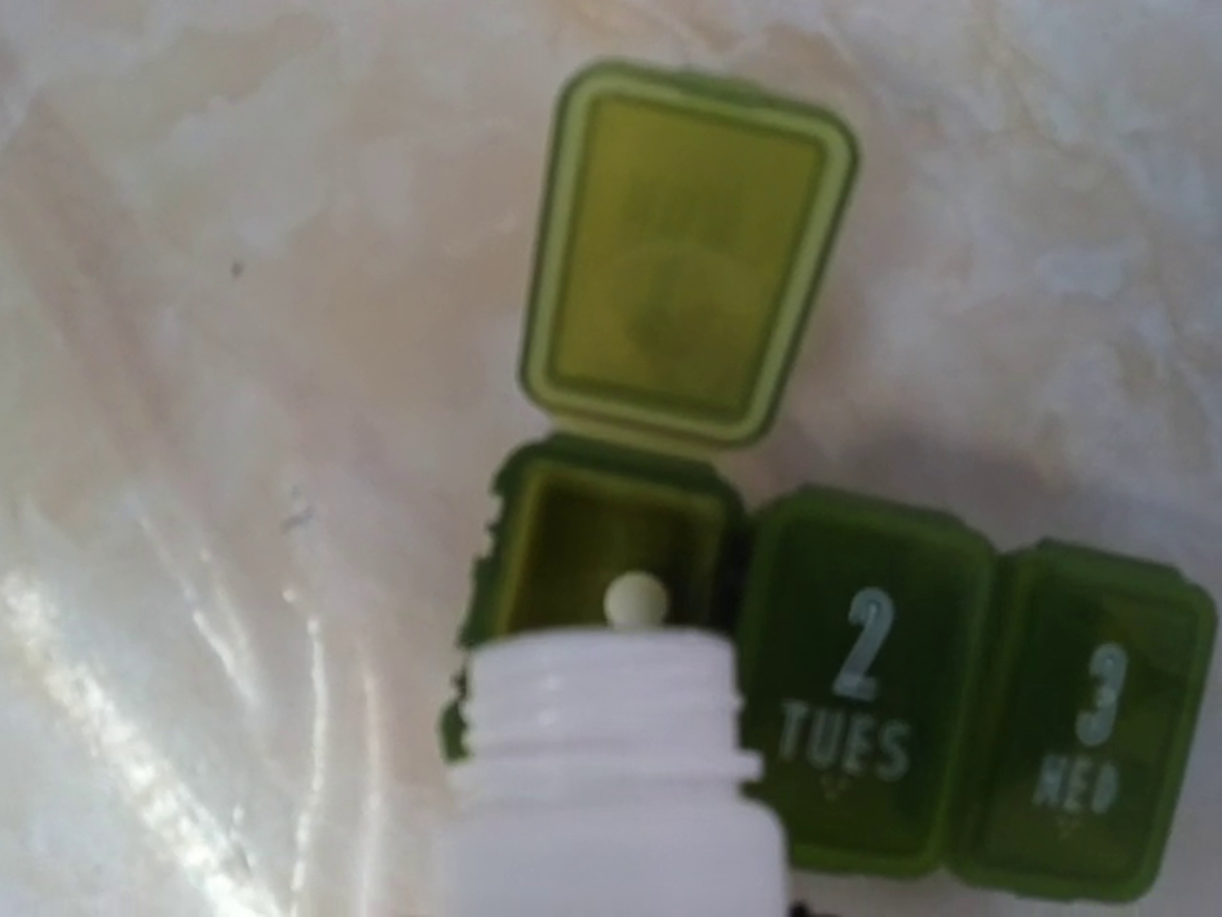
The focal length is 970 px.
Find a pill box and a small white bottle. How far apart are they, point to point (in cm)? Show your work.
Pill box: pixel (881, 688), depth ≈ 9.9 cm
Small white bottle: pixel (611, 782), depth ≈ 7.9 cm
Gap across the image ≈ 2.9 cm
Depth gap = 9.9 - 7.9 = 2.0 cm
Straight-line distance = sqrt(gap across the image^2 + depth gap^2) = sqrt(2.9^2 + 2.0^2) = 3.5 cm
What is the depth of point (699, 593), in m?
0.11
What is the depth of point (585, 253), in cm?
9.7
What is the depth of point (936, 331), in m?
0.13
